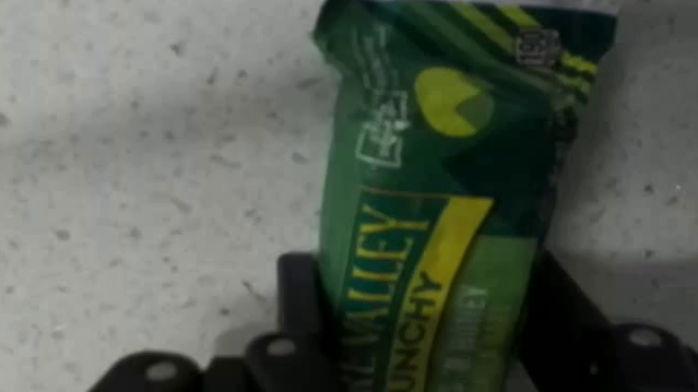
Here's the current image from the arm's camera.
Find the packet and give the pixel. If it isn't there, say "None".
(441, 205)
